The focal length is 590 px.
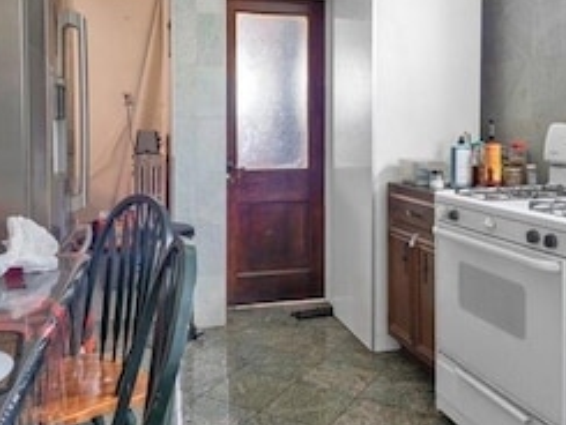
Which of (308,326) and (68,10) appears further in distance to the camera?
(308,326)

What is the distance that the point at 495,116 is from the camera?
10.5 feet

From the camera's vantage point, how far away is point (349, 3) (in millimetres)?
3171

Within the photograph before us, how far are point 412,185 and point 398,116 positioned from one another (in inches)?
15.4

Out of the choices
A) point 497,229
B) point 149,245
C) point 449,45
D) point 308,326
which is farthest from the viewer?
point 308,326

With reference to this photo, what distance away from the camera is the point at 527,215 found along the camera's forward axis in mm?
1885

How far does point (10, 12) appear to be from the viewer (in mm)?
2041

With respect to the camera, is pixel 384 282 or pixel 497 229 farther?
pixel 384 282

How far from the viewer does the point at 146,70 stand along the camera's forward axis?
274 cm

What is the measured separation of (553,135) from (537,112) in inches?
13.6

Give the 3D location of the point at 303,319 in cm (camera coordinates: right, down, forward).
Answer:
(14, 60, 377)

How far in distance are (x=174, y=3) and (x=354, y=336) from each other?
2.13m

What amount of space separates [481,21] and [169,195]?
196 cm

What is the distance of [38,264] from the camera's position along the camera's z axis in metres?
1.50

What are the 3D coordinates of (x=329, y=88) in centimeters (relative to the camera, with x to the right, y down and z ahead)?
(30, -81, 372)

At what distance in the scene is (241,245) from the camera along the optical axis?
394 centimetres

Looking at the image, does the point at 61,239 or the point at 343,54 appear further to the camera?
the point at 343,54

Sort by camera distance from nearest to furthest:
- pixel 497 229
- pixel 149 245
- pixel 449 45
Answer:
pixel 149 245 < pixel 497 229 < pixel 449 45

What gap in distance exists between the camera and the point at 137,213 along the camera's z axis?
5.71ft

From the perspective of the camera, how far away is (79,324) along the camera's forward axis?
1.76 meters

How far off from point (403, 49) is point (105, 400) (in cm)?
213

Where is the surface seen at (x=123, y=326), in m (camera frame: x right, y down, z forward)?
(-0.46, 0.31, 1.85)

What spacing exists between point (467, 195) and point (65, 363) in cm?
154
